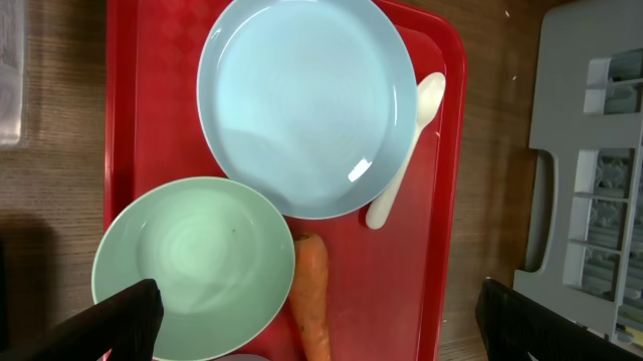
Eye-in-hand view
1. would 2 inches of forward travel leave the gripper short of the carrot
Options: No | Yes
Yes
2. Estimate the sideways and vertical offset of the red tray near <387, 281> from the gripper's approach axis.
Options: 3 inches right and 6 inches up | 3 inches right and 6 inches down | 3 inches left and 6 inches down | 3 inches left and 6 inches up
3 inches right and 6 inches down
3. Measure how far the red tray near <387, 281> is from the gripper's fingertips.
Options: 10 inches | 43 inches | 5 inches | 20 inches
10 inches
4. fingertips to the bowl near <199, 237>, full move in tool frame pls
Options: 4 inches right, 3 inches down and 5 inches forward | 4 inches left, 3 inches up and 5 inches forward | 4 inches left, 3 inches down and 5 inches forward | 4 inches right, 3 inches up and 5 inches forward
4 inches left, 3 inches down and 5 inches forward
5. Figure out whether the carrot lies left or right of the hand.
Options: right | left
left
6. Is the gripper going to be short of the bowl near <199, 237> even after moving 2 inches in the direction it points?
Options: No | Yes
Yes
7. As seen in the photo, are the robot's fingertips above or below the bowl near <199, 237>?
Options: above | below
below
